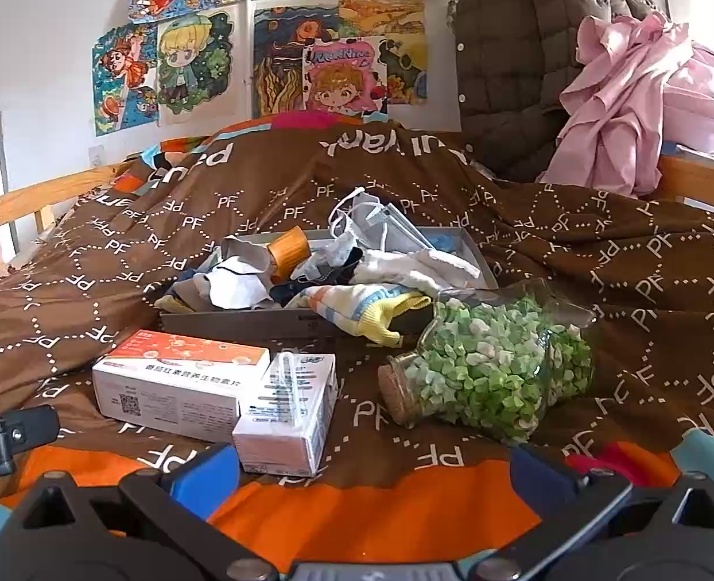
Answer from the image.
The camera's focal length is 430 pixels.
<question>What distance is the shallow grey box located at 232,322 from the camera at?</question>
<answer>16.2 inches.</answer>
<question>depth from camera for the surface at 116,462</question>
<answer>8.8 inches.</answer>
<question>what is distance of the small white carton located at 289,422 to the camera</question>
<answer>The camera is 10.6 inches from the small white carton located at 289,422.</answer>
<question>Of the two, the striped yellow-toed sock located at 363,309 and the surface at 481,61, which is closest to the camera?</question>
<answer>Pretty sure it's the striped yellow-toed sock located at 363,309.</answer>
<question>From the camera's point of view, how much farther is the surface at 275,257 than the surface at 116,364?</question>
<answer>The gap is 5.8 inches.</answer>
